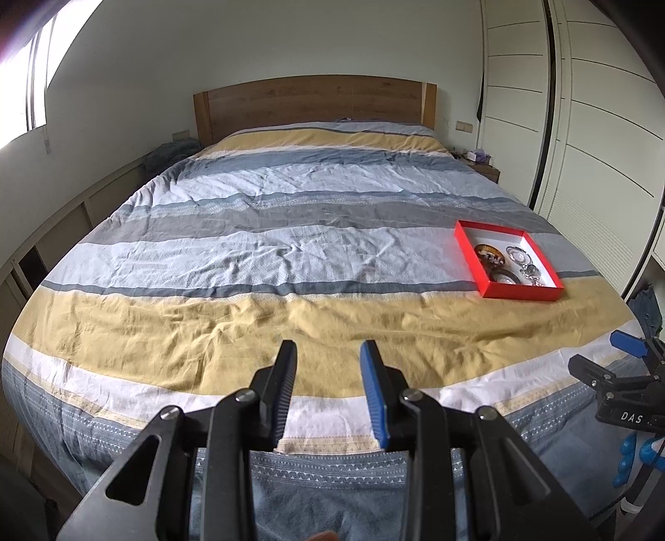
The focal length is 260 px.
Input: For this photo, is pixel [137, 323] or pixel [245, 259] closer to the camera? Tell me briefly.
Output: Pixel [137, 323] is closer to the camera.
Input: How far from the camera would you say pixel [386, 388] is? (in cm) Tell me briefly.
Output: Maybe 8.3 centimetres.
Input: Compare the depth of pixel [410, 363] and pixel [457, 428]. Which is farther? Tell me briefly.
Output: That would be pixel [410, 363].
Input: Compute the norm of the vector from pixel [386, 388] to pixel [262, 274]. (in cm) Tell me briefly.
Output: About 37.6 centimetres apart.
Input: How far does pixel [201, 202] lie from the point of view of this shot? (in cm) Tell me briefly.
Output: Looks like 72.3 centimetres.
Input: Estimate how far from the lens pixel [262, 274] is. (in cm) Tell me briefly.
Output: Roughly 43.1 centimetres.
